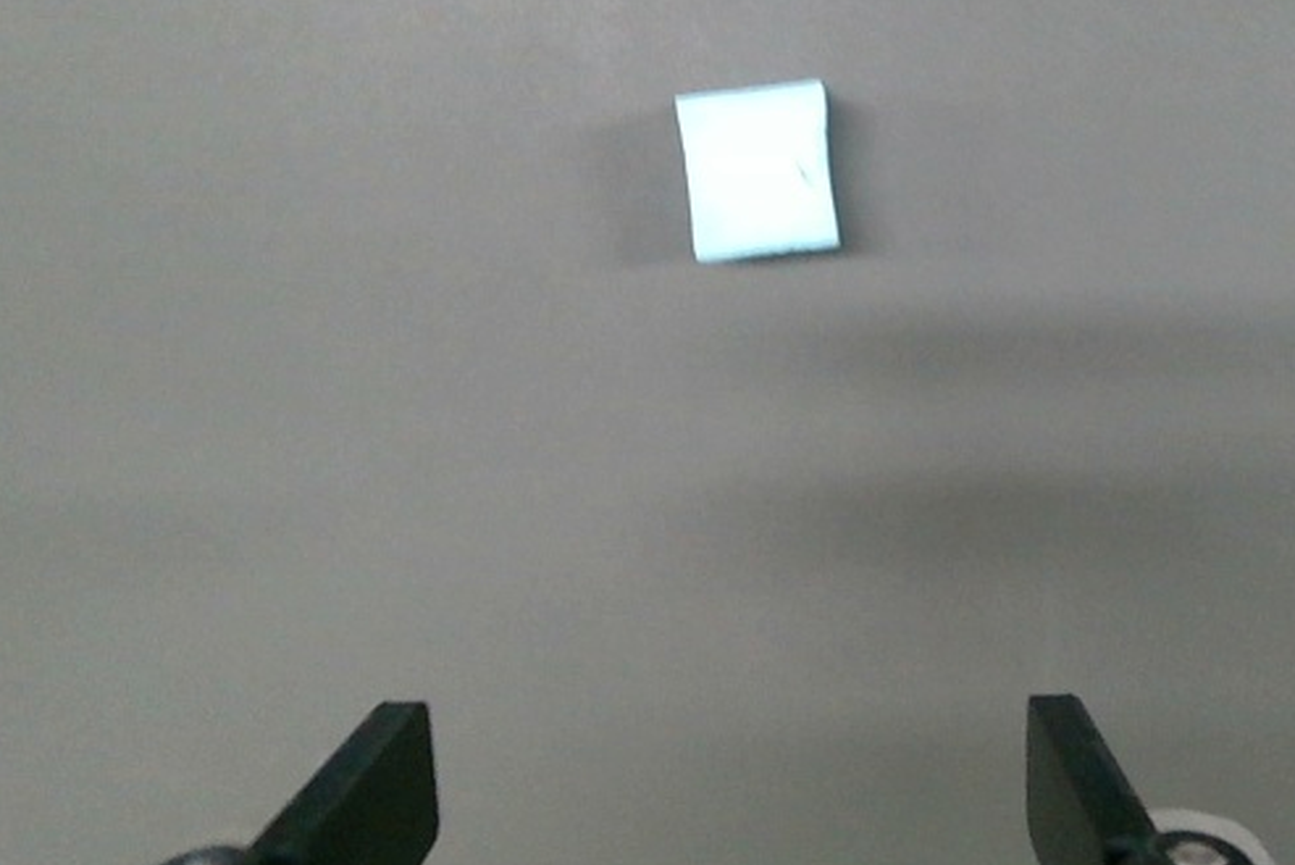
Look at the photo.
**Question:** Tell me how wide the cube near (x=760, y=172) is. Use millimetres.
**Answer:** 57 mm.

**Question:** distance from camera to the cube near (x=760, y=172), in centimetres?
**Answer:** 40.2 cm.

